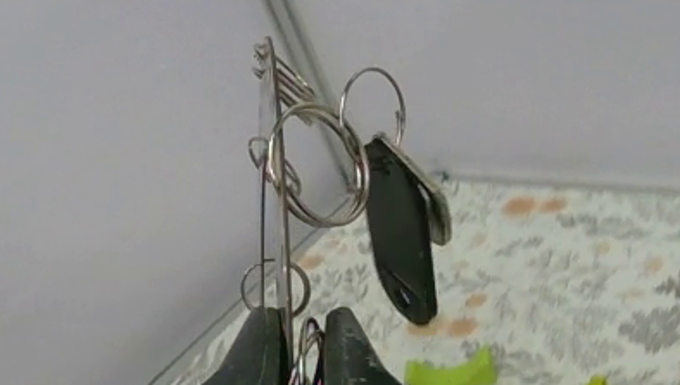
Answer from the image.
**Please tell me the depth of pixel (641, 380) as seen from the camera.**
about 58.7 centimeters

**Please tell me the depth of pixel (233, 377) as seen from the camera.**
about 10.4 centimeters

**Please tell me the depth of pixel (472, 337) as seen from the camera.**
about 70.1 centimeters

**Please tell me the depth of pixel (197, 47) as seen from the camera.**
about 94.2 centimeters

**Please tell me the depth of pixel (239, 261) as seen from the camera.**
about 101.2 centimeters

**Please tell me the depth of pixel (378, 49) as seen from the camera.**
about 96.6 centimeters

